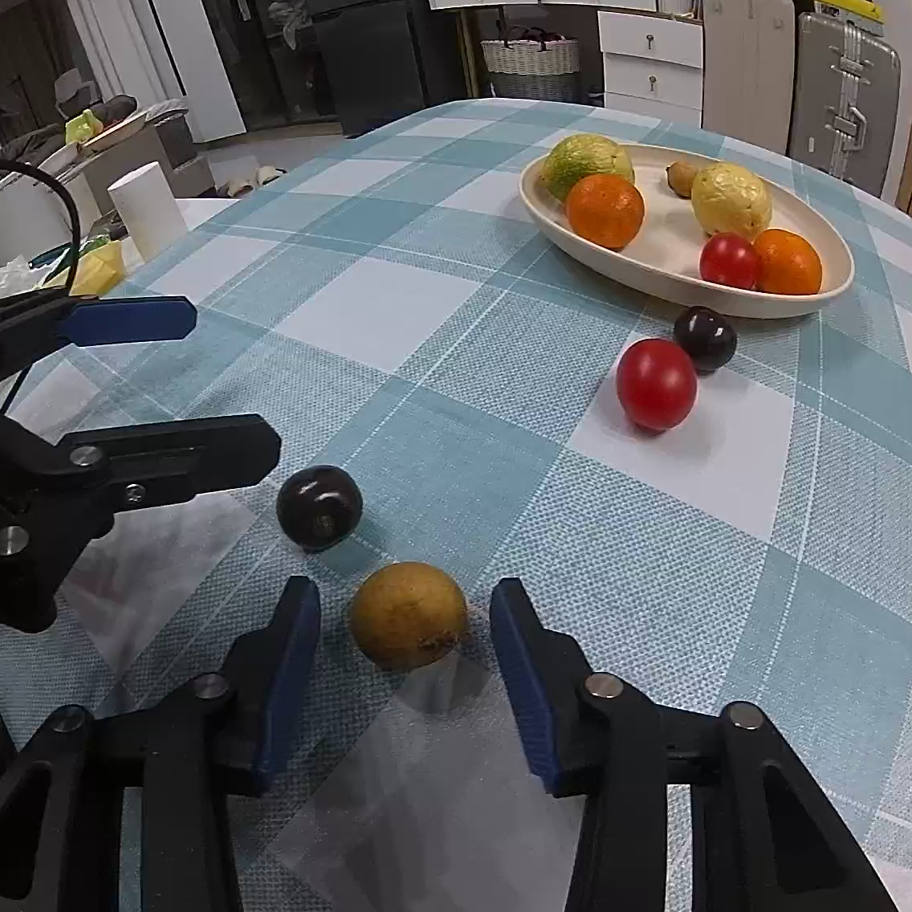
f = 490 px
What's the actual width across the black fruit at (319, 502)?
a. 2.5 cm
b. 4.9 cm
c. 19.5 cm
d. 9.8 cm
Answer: a
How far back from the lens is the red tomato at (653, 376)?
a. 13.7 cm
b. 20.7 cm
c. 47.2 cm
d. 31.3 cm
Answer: a
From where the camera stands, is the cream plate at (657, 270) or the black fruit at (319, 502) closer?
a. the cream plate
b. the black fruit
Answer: b
